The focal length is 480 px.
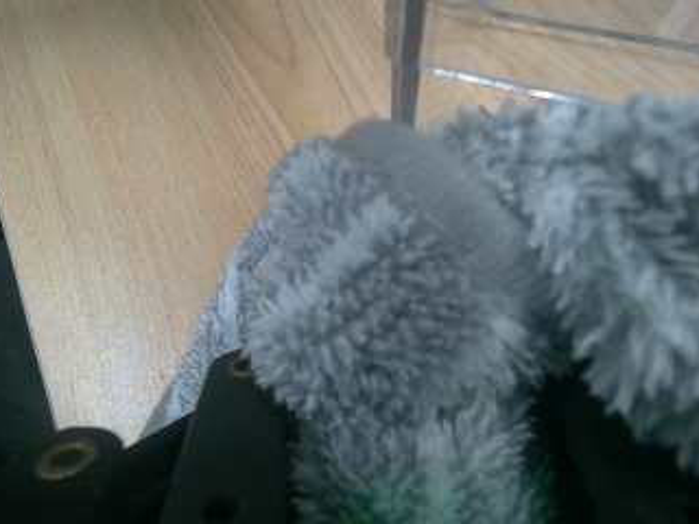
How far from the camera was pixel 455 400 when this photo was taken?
6.7cm

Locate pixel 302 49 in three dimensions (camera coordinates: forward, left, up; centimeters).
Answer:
(15.3, 1.5, 6.9)

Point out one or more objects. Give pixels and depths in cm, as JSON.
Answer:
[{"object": "grey microfibre cloth", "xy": [542, 287], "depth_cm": 6.9}]

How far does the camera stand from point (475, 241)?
70mm

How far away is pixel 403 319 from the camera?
69 mm

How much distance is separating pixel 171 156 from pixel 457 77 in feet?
0.296

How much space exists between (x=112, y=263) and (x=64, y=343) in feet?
0.080

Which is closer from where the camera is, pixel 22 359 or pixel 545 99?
pixel 545 99

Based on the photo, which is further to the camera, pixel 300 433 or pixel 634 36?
pixel 634 36

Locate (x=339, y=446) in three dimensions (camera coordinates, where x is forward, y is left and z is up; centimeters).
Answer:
(6.6, 0.1, -2.6)

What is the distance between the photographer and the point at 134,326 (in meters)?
0.125

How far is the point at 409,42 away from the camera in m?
0.151

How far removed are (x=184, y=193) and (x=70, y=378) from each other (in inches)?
2.28

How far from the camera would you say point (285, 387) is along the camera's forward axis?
2.74 inches

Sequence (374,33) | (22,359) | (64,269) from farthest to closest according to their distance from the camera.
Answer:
(22,359) > (374,33) > (64,269)

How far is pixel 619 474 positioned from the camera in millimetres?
55

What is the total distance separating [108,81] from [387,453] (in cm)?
14.8

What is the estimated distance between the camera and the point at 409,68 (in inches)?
5.82
